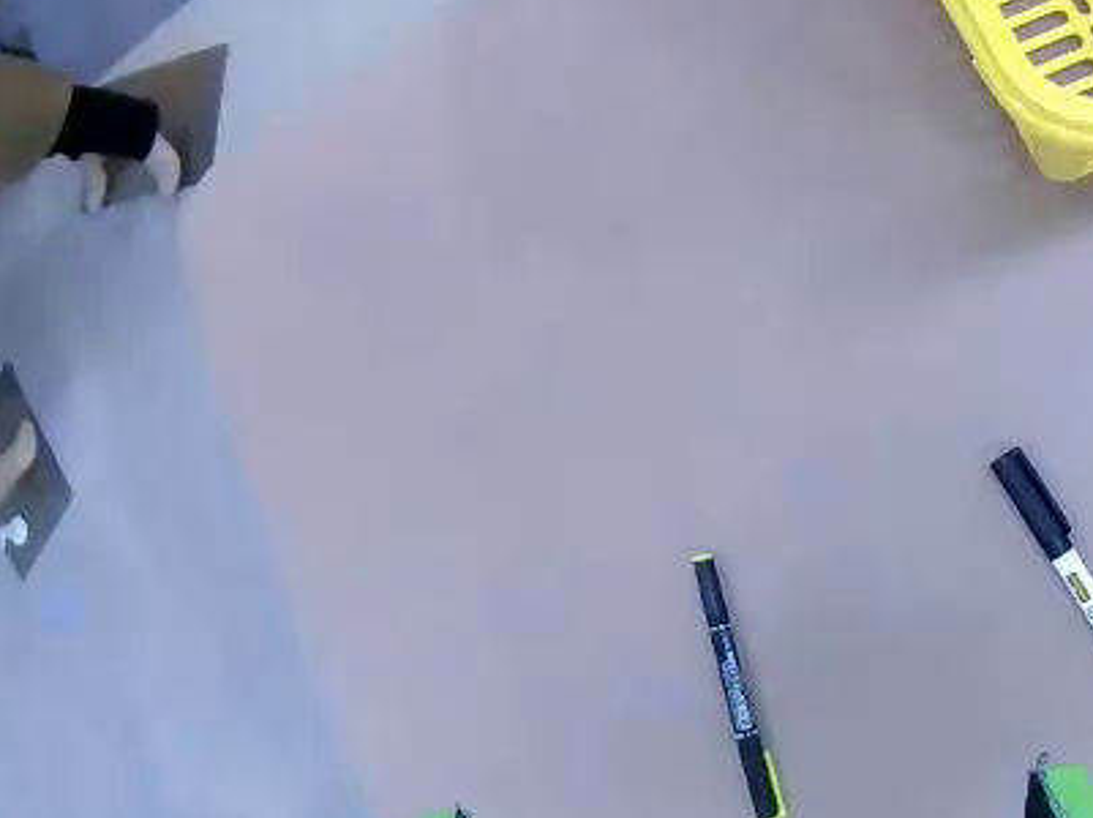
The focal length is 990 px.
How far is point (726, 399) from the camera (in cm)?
45.4
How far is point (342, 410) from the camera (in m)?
0.51
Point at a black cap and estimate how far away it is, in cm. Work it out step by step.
Location: (1037, 508)
Endpoints: (1003, 453), (1065, 550)
Size in the image = √((1065 - 1003)² + (550 - 453)²) = 115 px
Actual size ≈ 5.0 cm
Distance from the camera = focal length · actual size / size in the image = 990 · 5.0 / 115 = 43.0 cm
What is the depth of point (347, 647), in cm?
51.8
